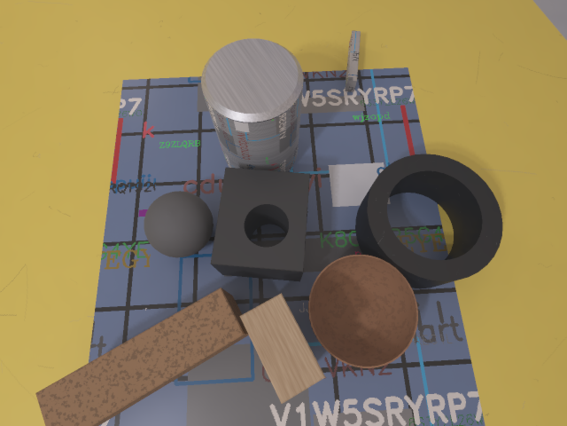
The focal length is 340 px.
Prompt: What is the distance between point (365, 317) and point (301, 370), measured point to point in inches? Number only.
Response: 4

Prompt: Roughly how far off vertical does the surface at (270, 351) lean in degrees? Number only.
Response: 90

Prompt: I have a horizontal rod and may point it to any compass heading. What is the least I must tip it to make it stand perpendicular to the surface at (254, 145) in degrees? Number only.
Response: 0

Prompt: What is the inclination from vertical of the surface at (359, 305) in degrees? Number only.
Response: 90

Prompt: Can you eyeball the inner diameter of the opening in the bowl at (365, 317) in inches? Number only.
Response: 3

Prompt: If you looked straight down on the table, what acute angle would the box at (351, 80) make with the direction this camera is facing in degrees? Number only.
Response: 7

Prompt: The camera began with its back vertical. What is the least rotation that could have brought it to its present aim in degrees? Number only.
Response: 71

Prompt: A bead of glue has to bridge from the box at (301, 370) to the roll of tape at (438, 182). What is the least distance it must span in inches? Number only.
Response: 3

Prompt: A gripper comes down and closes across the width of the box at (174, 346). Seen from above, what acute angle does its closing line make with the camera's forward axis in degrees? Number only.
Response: 30

